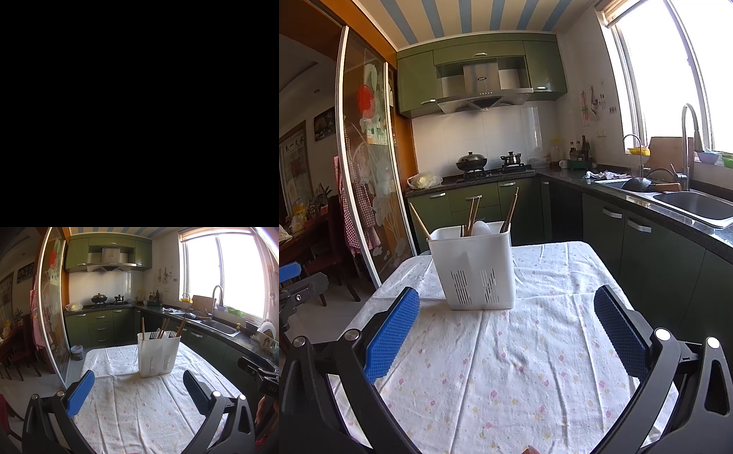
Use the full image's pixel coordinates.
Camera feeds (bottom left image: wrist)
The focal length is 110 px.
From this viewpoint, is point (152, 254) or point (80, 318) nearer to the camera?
point (80, 318)

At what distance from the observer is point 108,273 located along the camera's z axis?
1945 mm

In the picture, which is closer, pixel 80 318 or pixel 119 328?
pixel 80 318

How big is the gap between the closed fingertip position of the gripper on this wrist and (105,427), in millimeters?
217

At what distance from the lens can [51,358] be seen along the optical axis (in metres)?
0.826

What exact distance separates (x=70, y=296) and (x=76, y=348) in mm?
1141

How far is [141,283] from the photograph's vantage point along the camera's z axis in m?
2.363

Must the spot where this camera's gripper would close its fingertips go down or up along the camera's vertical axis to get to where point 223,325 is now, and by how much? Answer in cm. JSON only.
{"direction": "up", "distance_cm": 20.8}

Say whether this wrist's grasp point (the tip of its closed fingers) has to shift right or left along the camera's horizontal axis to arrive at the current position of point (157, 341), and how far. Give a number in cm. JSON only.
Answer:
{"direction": "right", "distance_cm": 5.8}

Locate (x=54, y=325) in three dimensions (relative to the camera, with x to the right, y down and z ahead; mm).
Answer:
(-1096, -209, 1084)

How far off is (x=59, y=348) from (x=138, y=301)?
196.2 cm

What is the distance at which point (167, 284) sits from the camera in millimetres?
1759

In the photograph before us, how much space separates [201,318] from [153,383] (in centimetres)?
93.7

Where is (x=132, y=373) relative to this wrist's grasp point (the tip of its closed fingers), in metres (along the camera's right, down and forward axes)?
(-0.025, 0.092, 0.279)

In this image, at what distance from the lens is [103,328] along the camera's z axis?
187.4 centimetres

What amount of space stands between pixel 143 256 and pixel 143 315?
53.87 inches

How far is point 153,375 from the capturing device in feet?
1.284

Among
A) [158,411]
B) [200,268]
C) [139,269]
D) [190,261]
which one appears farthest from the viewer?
[139,269]

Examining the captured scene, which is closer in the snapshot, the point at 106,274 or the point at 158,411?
the point at 158,411

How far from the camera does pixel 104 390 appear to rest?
320mm

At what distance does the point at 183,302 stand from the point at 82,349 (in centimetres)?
184.8

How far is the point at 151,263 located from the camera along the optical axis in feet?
6.122

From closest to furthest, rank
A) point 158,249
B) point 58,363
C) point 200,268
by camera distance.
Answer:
point 58,363
point 200,268
point 158,249

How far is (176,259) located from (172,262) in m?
0.104

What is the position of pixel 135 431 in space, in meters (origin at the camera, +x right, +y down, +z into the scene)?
(-0.008, 0.223, 0.199)

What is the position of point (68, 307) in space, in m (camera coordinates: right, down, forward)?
(-1.214, -0.583, 1.512)

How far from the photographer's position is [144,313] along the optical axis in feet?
5.319
